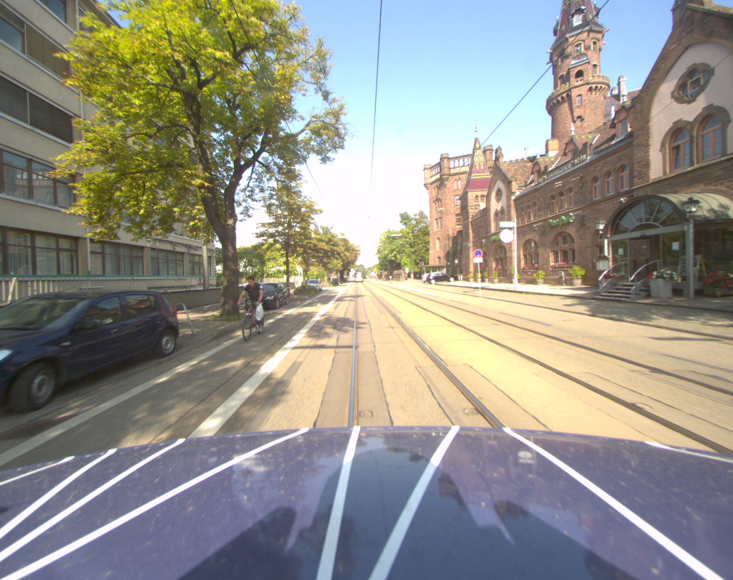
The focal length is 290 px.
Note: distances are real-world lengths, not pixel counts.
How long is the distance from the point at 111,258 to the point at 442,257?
48.4 metres

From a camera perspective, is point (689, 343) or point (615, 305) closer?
point (689, 343)

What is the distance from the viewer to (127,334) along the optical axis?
206 inches

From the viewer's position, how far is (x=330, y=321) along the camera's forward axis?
35.9 ft

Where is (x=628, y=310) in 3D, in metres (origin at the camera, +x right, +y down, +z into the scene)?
(9.71, 0.75, 11.21)

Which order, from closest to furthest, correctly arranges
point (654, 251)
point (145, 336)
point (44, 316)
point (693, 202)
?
point (44, 316)
point (145, 336)
point (693, 202)
point (654, 251)

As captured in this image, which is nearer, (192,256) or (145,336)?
(145,336)

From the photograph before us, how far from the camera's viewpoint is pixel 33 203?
1562 centimetres

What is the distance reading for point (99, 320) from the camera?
508 centimetres

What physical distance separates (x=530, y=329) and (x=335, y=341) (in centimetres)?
568

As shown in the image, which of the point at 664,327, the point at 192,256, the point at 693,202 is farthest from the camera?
the point at 192,256

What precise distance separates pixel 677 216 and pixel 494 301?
8.32 metres

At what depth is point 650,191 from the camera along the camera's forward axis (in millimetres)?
14606

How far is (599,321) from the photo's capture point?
1031 cm

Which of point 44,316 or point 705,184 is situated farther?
point 705,184

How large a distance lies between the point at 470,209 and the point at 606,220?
20978 millimetres

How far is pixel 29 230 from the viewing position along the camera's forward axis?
1542 centimetres

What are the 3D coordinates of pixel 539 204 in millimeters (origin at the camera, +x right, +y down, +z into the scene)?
(13968, -6934, 23939)

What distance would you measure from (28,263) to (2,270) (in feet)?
4.32

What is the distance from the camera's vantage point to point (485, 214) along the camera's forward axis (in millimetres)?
33552

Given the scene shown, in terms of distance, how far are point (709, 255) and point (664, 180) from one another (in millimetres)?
3941

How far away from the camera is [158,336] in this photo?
600cm

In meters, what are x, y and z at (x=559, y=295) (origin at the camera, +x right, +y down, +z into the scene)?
(10.53, 0.28, 16.35)
